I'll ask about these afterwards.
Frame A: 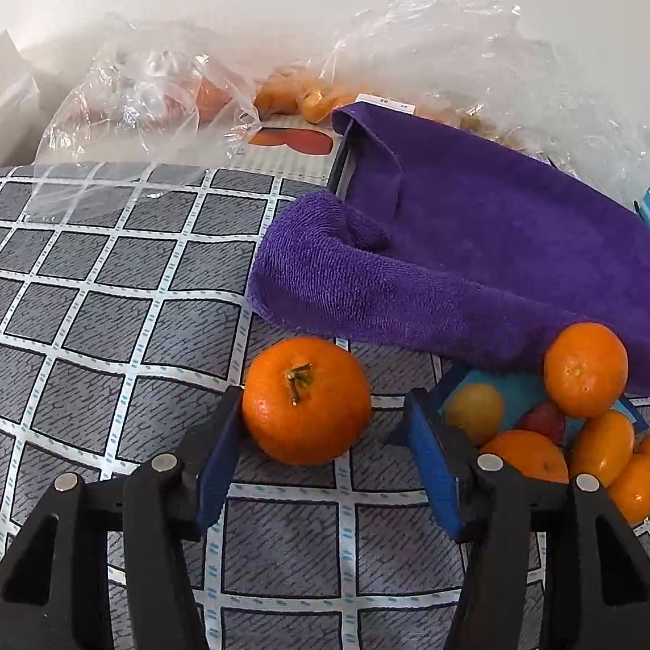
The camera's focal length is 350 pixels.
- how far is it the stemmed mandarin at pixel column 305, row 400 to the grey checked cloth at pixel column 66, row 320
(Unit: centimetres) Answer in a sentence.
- The distance separating the stemmed mandarin at pixel column 305, row 400 and the grey checked cloth at pixel column 66, row 320 is roughly 11.8 centimetres.
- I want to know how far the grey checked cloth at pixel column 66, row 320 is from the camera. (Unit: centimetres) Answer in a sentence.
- The range from the camera to the grey checked cloth at pixel column 66, row 320 is 12.6 centimetres.
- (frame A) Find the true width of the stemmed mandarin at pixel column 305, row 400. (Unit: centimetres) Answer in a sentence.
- In reality, the stemmed mandarin at pixel column 305, row 400 is 3.9 centimetres wide.
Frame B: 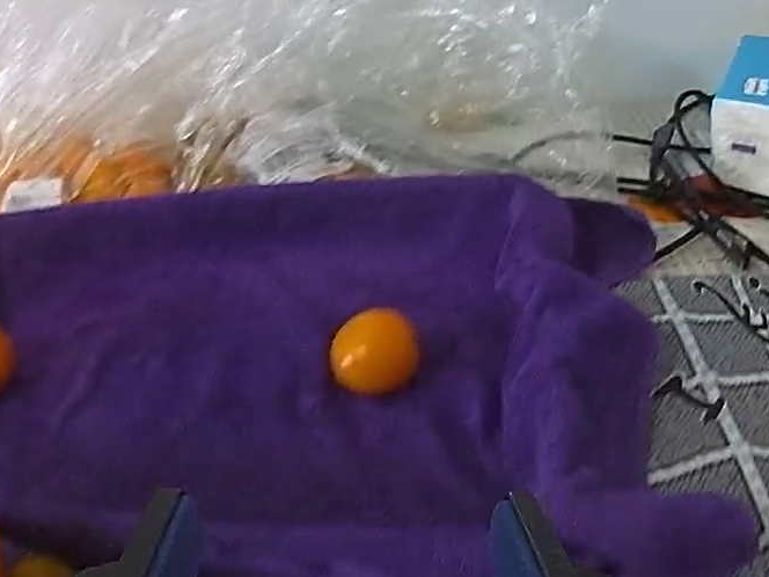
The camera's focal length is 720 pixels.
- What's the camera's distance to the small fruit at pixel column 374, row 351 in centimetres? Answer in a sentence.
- From the viewpoint of this photo, the small fruit at pixel column 374, row 351 is 27.5 centimetres away.
